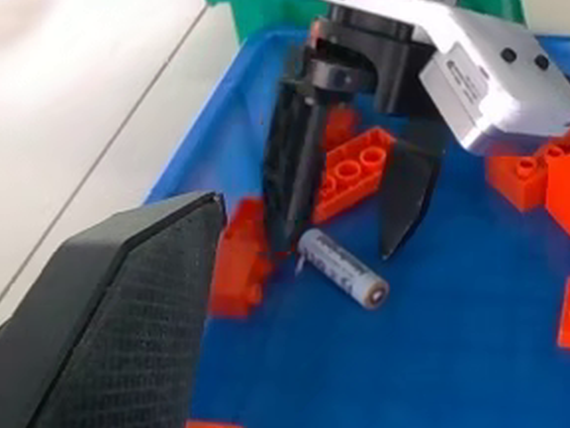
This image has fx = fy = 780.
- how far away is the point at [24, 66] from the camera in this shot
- About 21.2 inches
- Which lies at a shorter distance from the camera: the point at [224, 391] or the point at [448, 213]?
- The point at [224, 391]
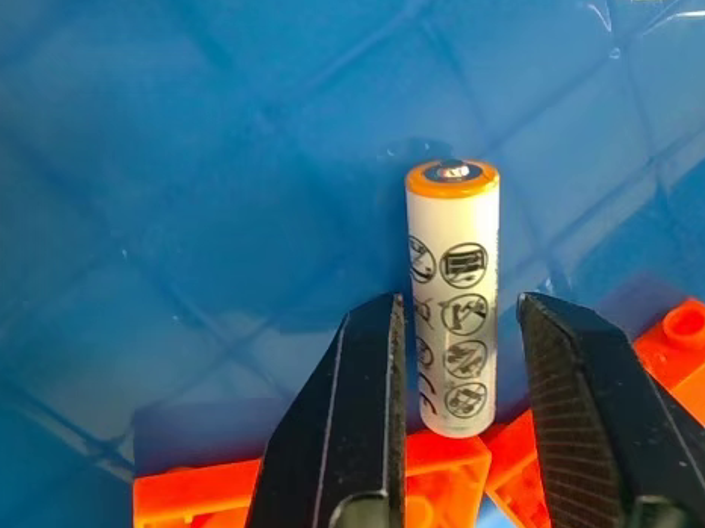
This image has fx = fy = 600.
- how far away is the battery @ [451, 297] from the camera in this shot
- About 3.6 inches
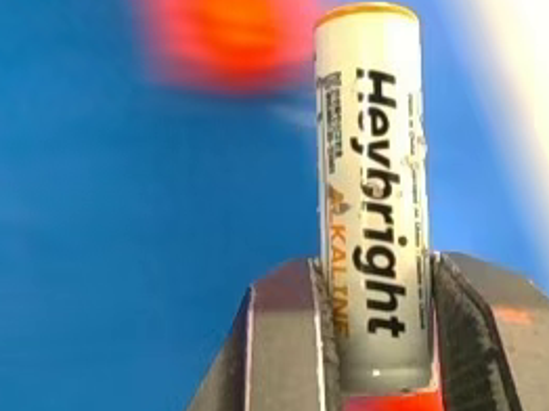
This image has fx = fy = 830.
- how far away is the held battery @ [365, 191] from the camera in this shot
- About 3.8 inches
